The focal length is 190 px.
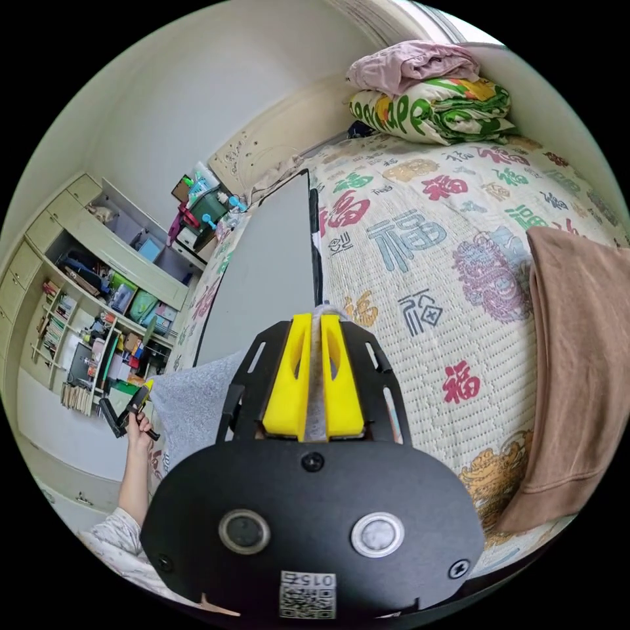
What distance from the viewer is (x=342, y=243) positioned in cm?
55.7

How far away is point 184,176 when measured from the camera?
5.782ft

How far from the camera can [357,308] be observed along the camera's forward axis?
0.421 meters

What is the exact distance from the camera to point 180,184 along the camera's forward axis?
6.121 ft

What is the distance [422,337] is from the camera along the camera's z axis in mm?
316

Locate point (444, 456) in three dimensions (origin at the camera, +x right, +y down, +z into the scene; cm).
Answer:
(20.6, 21.3, 20.5)

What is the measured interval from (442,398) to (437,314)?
0.160 metres

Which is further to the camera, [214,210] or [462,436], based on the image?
[214,210]

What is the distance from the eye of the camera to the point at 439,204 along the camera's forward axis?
1.416 ft

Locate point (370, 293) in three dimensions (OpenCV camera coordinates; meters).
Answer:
(0.130, -0.068, 0.422)

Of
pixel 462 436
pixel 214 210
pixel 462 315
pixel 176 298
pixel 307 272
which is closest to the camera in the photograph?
pixel 462 436

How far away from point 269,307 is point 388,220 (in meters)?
0.468

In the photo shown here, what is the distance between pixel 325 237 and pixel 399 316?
0.415 metres

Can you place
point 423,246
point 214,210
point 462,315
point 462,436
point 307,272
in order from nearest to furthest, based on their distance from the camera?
point 462,436 < point 462,315 < point 423,246 < point 307,272 < point 214,210

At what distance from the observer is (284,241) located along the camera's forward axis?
75.2 cm

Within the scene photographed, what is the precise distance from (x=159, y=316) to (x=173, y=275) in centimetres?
98.9

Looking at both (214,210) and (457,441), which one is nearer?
(457,441)

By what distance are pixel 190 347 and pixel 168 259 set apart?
133.81 inches

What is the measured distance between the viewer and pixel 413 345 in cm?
31.9

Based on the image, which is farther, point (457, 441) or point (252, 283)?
point (252, 283)

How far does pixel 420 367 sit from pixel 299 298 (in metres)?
0.352

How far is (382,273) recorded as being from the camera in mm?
431

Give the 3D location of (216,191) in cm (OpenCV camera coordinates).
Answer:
(-136.5, -179.3, 196.9)
